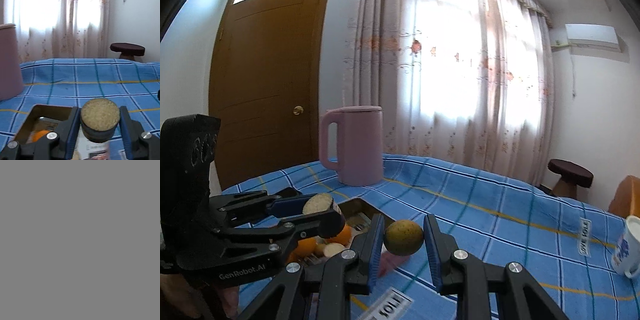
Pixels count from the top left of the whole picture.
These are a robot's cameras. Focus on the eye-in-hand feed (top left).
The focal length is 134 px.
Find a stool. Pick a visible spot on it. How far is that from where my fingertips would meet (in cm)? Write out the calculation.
Where the fingertips would meet: pixel (98, 111), depth ~ 13.1 cm
Stool: pixel (127, 49), depth ~ 209.9 cm
Forward = object depth - fingertip depth = 209.9 - 13.1 = 196.8 cm
Right of the fingertips ~ 45.8 cm
Down from the fingertips ~ -46.8 cm
Distance = sqrt(forward**2 + right**2 + down**2) = sqrt(196.8**2 + 45.8**2 + (-46.8)**2) = 207.4 cm
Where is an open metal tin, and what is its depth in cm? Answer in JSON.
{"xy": [46, 113], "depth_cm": 26.3}
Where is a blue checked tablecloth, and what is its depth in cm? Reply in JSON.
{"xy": [92, 80], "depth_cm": 46.1}
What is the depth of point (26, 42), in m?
1.03
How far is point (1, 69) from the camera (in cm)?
30.2
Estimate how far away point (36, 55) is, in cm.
117.7
